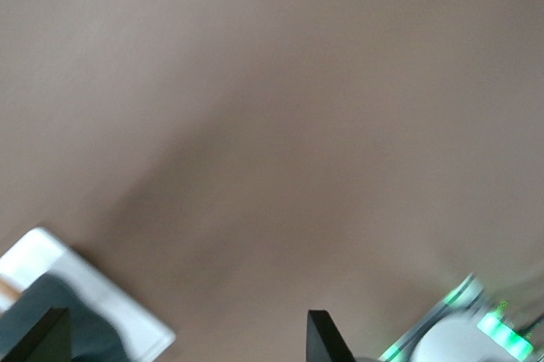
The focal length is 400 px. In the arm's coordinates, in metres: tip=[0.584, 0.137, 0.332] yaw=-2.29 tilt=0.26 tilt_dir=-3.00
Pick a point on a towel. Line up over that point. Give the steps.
Towel: at (97, 351)
Going straight down, the gripper lands at: (152, 148)
Offset right in the picture ≈ -0.053 m
Offset up in the picture ≈ -0.084 m
Picture right, in the arm's axes = (cos(yaw), sin(yaw)) = (cos(-2.29), sin(-2.29)) = (-0.659, -0.752)
Picture up, in the arm's axes = (-sin(yaw), cos(yaw)) = (0.752, -0.659)
Move = offset right × picture right + offset up × picture up = -0.053 × (-0.659, -0.752) + (-0.084) × (0.752, -0.659) = (-0.028, 0.095) m
Target = tip + move = (0.584, 0.137) + (-0.028, 0.095) = (0.556, 0.232) m
Length of the move = √((-0.028)² + 0.095²) = 0.099 m
Already lined up (within 0.02 m)? 0.099 ≥ 0.02, so no
